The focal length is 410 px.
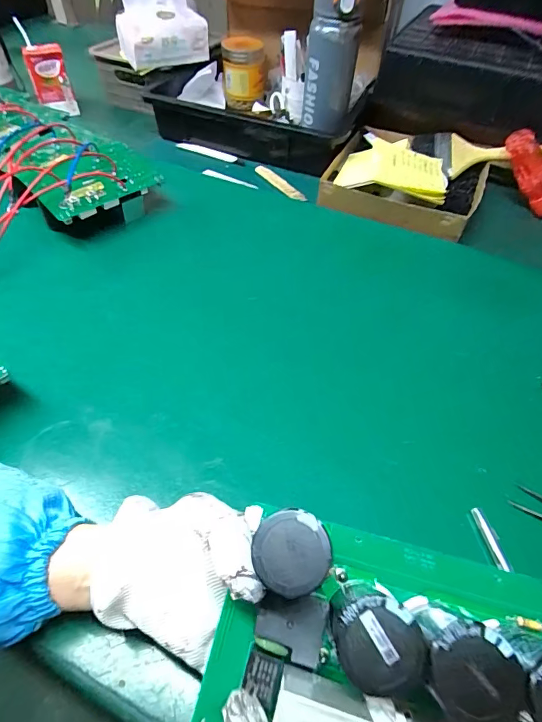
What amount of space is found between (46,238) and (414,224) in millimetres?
515

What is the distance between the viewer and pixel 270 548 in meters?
0.173

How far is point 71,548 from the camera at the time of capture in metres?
0.259

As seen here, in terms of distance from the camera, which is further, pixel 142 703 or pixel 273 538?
pixel 142 703

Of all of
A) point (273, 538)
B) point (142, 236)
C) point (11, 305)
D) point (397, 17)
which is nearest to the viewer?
point (273, 538)

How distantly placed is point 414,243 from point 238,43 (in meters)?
0.610

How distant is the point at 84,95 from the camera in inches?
35.79

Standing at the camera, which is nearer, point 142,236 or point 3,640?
point 3,640

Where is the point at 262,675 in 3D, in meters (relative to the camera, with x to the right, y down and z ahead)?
(-0.004, 0.144, 0.187)

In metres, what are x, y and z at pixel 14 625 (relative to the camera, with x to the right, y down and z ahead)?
(-0.153, 0.158, 0.245)

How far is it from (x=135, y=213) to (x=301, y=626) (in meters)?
0.564

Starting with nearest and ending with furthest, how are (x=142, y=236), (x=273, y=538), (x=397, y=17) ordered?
(x=273, y=538) < (x=142, y=236) < (x=397, y=17)

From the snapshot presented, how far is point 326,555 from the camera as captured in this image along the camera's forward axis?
17.2 cm

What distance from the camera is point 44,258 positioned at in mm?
563

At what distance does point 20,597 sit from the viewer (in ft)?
0.794

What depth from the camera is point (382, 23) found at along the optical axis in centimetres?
74.1

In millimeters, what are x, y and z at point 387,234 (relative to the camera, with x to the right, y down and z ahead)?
(167, -183, 592)

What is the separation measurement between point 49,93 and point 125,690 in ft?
3.385

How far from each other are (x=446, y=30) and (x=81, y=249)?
71.0 cm

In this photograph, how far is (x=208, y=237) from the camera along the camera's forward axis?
63.2cm

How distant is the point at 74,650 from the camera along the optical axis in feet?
0.902

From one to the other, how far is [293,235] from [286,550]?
20.70 inches

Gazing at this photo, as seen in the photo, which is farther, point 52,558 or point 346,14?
point 346,14
